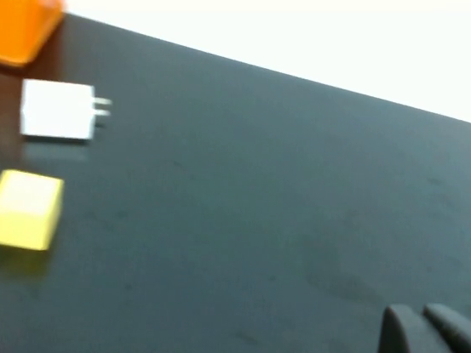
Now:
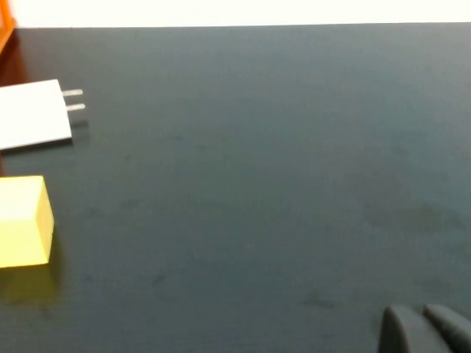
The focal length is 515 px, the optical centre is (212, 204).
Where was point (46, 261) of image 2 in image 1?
[45, 248]
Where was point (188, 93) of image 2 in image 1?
[197, 123]
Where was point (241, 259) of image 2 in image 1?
[198, 289]
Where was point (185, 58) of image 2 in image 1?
[204, 86]
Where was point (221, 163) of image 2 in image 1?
[206, 198]
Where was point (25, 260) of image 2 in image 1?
[27, 243]
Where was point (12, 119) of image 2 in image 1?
[44, 112]
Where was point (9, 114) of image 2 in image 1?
[43, 107]
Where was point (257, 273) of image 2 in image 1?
[207, 305]
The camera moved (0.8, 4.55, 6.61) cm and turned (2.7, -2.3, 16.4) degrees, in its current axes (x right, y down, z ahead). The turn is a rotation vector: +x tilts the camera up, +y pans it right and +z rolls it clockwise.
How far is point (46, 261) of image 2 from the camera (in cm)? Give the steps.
In image 1: (45, 248)
Lens distortion: small
With the camera's turn undone = (45, 248) rotated by (-2.7, 2.3, -16.4) degrees = (89, 314)
Disparity in y = 314 − 261 = 53 px
Pixels from centre = 314 − 204 = 110 px
Depth = (focal length × move down − pixels from centre × move ahead) ÷ disparity = (515 × 4.55 − 110 × 6.61) ÷ 53 = (2343.25 − 727.1) ÷ 53 = 1616.15 ÷ 53 = 30.5 cm
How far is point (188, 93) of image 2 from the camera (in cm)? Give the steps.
In image 1: (197, 123)
Lens distortion: small
With the camera's turn undone = (197, 123) rotated by (-2.7, 2.3, -16.4) degrees = (199, 152)
Disparity in y = 152 − 93 = 59 px
Pixels from centre = 152 − 204 = -52 px
Depth = (focal length × move down − pixels from centre × move ahead) ÷ disparity = (515 × 4.55 − (-52) × 6.61) ÷ 59 = (2343.25 − (-343.72)) ÷ 59 = 2686.97 ÷ 59 = 45.5 cm
